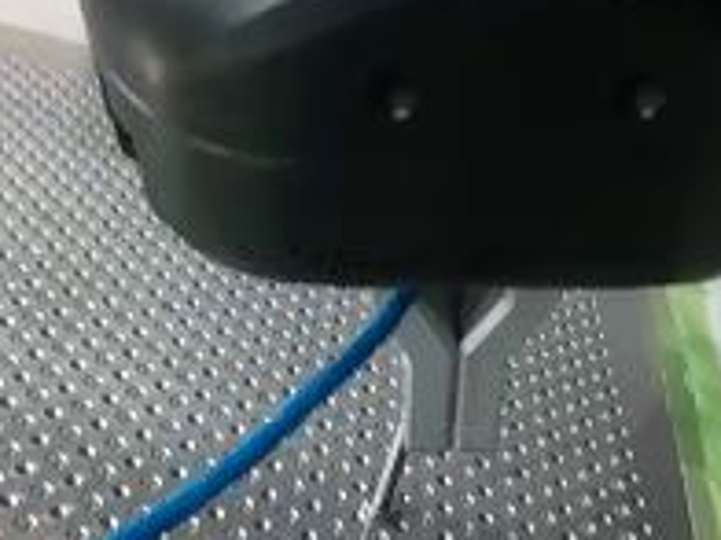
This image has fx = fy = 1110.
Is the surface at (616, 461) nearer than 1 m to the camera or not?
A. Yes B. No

A.

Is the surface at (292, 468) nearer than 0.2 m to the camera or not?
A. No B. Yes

A.

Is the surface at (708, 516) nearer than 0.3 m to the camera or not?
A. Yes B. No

B.

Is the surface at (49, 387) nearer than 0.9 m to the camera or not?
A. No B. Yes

B.

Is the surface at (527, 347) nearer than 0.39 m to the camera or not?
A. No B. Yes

A.

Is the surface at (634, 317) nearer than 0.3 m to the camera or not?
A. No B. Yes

A.

